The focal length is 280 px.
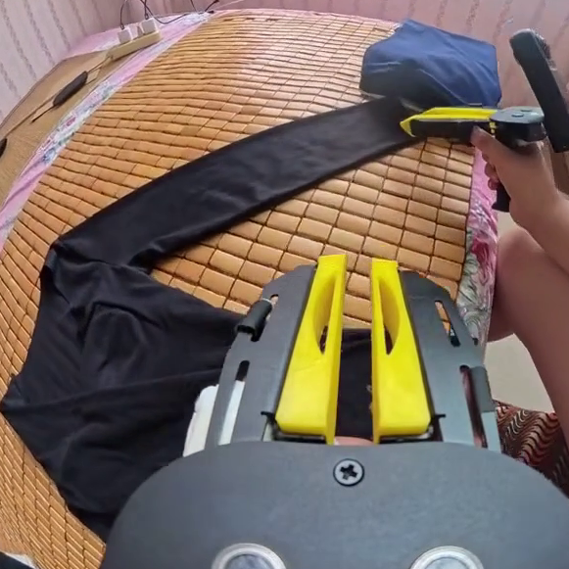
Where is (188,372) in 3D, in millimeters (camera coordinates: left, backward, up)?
(103, -280, -91)

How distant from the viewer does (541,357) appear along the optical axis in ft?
0.75

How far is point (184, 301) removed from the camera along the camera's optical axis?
0.996ft

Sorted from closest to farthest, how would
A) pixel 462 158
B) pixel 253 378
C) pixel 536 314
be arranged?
pixel 253 378 < pixel 536 314 < pixel 462 158

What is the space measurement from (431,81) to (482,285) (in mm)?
307

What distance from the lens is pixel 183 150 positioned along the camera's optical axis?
0.42m

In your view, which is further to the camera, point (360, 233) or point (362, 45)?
point (362, 45)

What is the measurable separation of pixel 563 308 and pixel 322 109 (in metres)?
0.46

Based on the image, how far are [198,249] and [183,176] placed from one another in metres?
0.13

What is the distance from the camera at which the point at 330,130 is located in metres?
0.38

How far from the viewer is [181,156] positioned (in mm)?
414

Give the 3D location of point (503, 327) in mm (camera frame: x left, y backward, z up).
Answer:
(-297, -297, -69)

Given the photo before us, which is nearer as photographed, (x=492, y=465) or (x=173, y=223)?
(x=492, y=465)

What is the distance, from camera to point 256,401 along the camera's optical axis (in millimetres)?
70

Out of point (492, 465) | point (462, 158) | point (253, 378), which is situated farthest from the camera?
point (462, 158)

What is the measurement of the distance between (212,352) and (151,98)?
566 mm

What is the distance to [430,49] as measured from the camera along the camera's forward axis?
31.1cm

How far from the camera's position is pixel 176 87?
1.643 feet

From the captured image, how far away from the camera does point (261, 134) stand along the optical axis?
392 mm

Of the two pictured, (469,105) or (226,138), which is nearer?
(469,105)

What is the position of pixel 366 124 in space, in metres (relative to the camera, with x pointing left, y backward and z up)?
(-0.117, -0.368, 0.248)

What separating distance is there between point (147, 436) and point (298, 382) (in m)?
0.28

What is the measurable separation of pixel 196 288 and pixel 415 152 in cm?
35.2
